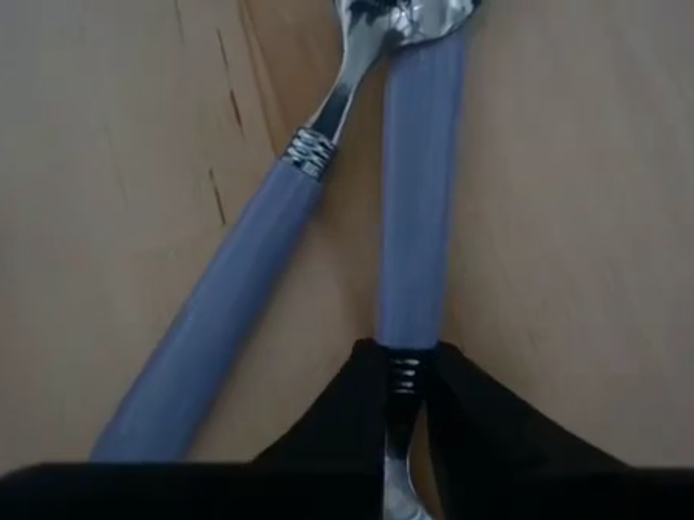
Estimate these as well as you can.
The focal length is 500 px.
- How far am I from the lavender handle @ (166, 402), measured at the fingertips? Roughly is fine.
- approx. 0.05 metres
